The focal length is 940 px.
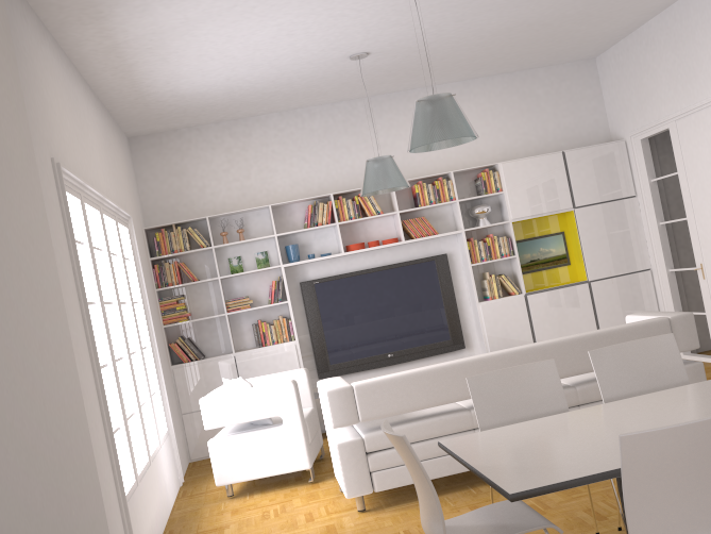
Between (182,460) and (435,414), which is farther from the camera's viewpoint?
(182,460)

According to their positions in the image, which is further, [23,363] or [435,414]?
[435,414]

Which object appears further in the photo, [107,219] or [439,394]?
[107,219]

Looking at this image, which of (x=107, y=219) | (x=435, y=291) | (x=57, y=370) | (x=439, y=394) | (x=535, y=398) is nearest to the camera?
(x=57, y=370)

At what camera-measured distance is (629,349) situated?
4896 mm

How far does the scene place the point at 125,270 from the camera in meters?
7.75

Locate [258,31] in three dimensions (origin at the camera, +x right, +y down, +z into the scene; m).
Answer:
(-0.73, -1.77, 7.13)

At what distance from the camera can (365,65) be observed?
895cm

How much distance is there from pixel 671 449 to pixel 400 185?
571 cm

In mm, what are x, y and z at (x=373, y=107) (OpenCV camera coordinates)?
(204, -1776, 10545)

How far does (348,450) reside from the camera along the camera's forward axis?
6185 mm

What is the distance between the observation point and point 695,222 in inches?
363

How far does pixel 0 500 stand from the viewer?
2.53 meters

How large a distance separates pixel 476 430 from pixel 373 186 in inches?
109

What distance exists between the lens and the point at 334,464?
6754mm

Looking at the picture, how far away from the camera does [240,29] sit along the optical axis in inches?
275

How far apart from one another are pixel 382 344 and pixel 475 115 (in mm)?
2804

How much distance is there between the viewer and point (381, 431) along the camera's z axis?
6228mm

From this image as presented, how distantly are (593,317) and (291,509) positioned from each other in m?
4.87

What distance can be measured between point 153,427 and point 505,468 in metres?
4.75

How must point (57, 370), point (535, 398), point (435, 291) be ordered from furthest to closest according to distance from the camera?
point (435, 291) > point (535, 398) > point (57, 370)

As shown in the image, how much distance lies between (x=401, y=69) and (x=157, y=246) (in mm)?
3116

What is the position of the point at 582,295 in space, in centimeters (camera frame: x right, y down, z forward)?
(251, 31, 1034)
